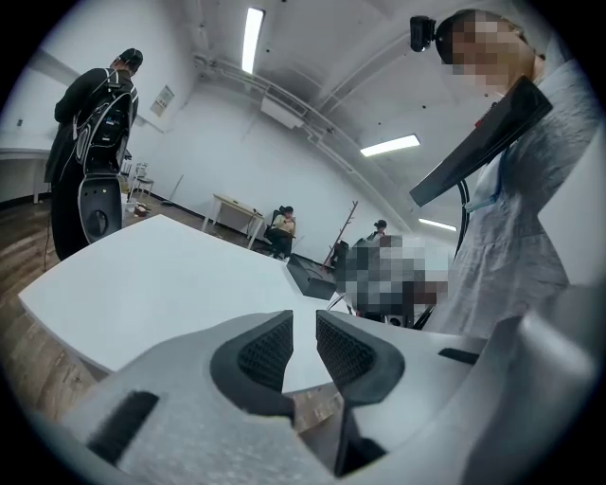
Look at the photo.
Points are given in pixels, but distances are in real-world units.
distance between point (319, 175) and point (207, 149)	2.8 m
estimated depth of point (275, 135)	2.9 m
distance point (311, 193) to point (275, 135)	1.7 m
point (230, 176) camera depth	2.9 m
shallower of point (193, 291) and point (207, 149)	point (193, 291)
